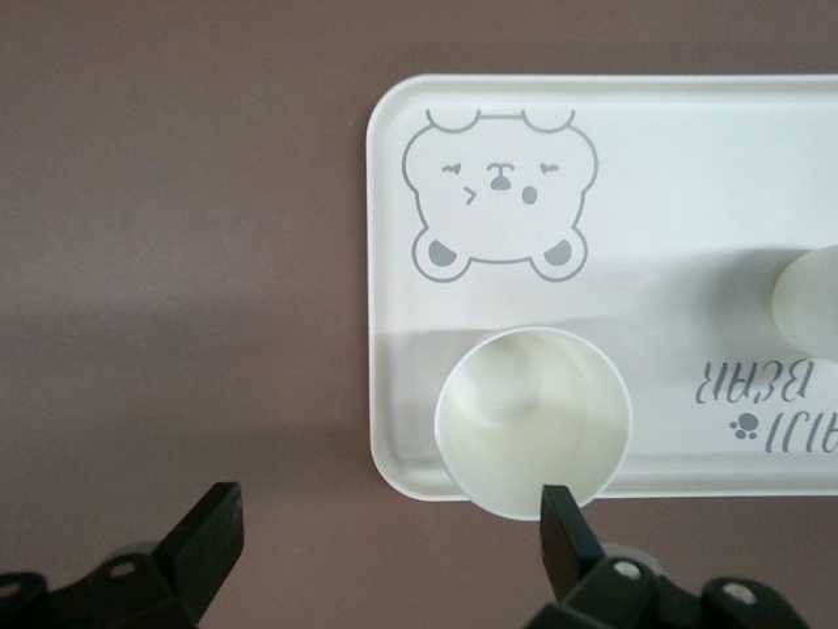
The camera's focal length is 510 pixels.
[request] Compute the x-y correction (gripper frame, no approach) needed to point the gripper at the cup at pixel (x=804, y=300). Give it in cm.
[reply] right by 20.3; up by 6.4
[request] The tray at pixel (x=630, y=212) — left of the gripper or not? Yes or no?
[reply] No
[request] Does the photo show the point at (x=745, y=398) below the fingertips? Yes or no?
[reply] No
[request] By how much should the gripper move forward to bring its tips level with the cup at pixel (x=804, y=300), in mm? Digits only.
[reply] 96
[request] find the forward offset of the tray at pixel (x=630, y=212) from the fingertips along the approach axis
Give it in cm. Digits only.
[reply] 11.8
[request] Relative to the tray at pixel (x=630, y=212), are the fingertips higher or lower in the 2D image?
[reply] Lower
